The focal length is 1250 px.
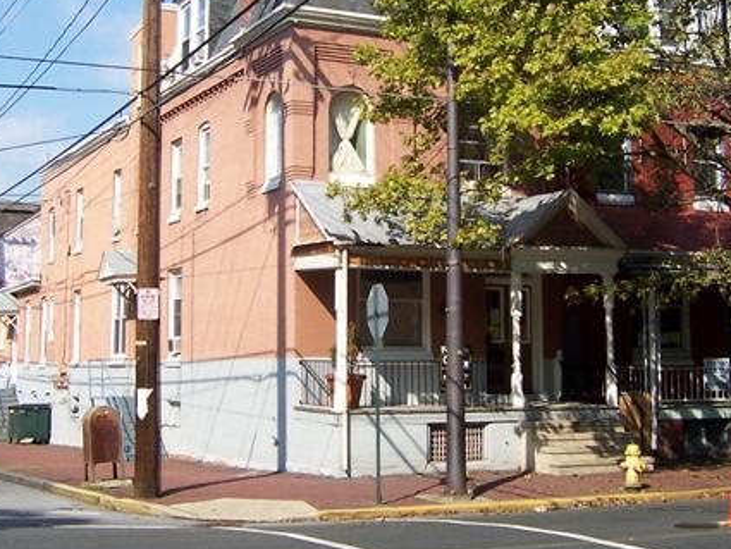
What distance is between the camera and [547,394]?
24833mm

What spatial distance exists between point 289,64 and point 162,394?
389 inches

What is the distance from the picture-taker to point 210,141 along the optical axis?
2760cm

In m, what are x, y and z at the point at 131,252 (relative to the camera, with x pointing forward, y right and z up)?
(32.39, -6.03, 0.59)

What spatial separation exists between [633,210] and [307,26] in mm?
8016

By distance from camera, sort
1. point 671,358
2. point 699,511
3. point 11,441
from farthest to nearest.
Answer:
point 11,441, point 671,358, point 699,511

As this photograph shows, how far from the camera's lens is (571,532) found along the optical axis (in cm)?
1469

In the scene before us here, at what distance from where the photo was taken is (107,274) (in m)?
31.2

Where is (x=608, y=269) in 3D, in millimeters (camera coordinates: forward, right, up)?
(23207, 4509, 100)

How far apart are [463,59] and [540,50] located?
1.17m

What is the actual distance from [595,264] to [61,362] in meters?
21.8

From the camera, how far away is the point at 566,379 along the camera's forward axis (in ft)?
85.1

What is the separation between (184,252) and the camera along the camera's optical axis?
29.0 metres

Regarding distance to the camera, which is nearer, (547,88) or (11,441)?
(547,88)

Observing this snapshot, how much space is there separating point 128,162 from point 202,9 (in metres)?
6.45

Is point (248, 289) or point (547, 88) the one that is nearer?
point (547, 88)

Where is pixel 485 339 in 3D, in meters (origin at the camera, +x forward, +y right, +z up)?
(24.59, 2.36, -1.27)

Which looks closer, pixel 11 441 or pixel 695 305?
pixel 695 305

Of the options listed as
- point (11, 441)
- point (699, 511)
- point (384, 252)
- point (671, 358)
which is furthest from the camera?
point (11, 441)

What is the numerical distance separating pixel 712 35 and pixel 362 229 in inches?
269

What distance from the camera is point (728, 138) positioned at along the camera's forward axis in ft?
81.1

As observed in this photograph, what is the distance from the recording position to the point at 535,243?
74.9 ft

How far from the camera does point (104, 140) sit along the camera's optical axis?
116ft
